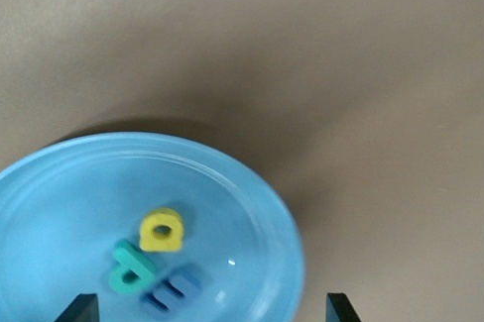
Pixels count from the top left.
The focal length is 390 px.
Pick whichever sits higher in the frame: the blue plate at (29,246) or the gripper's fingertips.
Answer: The blue plate at (29,246).
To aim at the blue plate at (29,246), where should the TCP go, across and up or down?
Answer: 10.7cm left, then 0.8cm up.
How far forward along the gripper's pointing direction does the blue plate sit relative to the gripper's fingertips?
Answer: Around 5.0cm.
